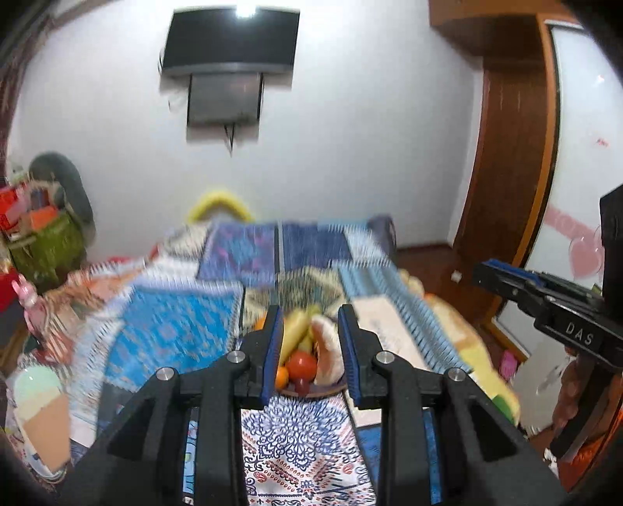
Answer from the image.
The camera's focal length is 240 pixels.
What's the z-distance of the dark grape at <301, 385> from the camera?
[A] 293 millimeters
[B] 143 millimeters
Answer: [A] 293 millimeters
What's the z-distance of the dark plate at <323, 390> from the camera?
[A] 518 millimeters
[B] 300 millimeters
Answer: [B] 300 millimeters
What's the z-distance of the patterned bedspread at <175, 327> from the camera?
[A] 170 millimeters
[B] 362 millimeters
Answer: [B] 362 millimeters
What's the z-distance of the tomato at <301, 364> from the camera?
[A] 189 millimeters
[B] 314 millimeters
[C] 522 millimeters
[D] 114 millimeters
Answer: [B] 314 millimeters
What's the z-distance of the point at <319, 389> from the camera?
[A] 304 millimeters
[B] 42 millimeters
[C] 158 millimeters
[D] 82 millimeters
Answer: [A] 304 millimeters
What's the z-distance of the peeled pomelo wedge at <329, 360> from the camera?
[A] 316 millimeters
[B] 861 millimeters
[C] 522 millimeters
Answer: [A] 316 millimeters
